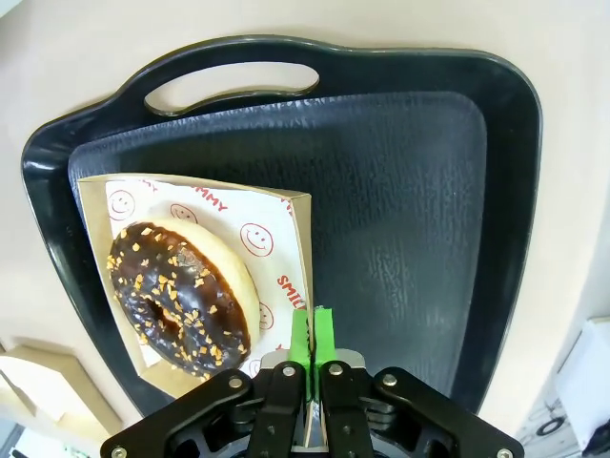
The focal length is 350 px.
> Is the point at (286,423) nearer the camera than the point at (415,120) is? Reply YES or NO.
YES
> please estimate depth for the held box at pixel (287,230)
14.1 centimeters
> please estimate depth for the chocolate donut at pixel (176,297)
14.0 centimeters
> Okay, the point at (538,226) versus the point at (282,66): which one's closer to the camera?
The point at (282,66)
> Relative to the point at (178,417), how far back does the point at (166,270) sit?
6.0 centimeters
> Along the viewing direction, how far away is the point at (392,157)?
16.4 centimeters
